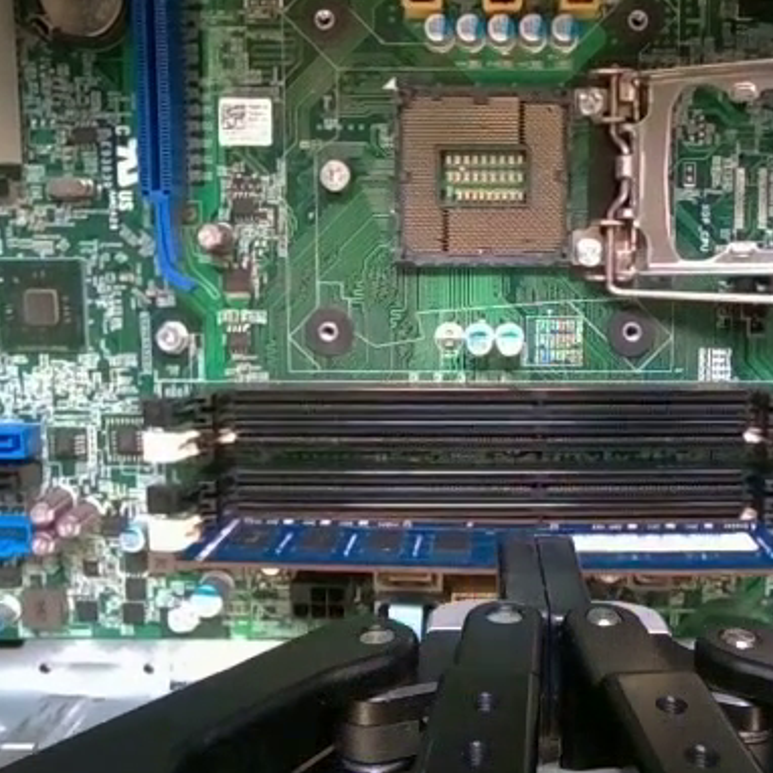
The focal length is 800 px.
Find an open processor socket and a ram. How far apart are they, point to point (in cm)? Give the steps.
Open processor socket: pixel (482, 170), depth: about 19.4 cm
Ram: pixel (359, 541), depth: about 18.8 cm
Difference across the image: about 9.3 cm
Depth difference = 19.4 - 18.8 = 0.6 cm
Total distance = sqrt(difference across the image^2 + depth difference^2) = sqrt(9.3^2 + 0.6^2) = 9.3 cm
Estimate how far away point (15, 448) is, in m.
0.195
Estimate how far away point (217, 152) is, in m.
0.195
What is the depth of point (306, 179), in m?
0.195
